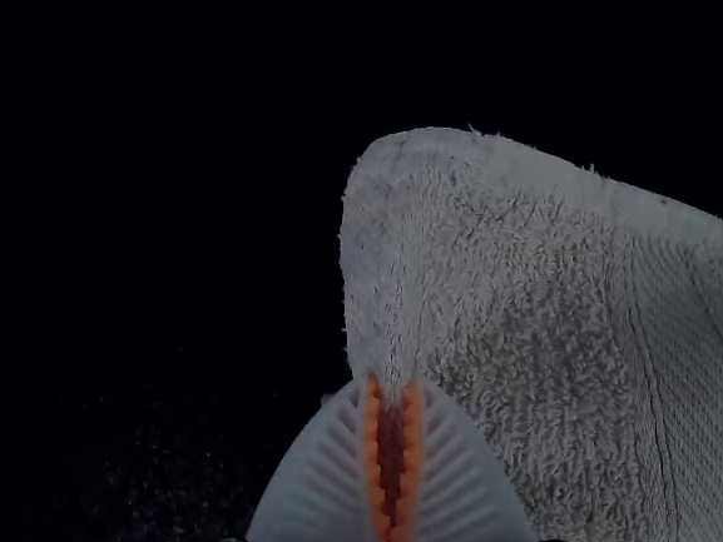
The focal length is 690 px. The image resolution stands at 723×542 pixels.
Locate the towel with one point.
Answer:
[526, 288]

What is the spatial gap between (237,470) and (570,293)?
0.106 metres

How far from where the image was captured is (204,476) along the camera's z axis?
191 mm

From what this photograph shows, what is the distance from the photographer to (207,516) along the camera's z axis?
0.188m

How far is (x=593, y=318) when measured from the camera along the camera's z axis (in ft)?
0.516

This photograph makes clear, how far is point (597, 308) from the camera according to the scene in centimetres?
15.8

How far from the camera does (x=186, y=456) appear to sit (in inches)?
7.57

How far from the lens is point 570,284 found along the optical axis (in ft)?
0.520

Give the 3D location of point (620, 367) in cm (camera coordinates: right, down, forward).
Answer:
(6.2, 2.3, 15.5)

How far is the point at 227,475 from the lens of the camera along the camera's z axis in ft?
0.625

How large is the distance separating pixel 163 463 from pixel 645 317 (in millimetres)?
142

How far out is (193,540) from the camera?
188 millimetres

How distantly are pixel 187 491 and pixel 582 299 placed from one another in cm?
12.5

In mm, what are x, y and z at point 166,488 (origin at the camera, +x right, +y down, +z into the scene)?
(-60, 65, 191)
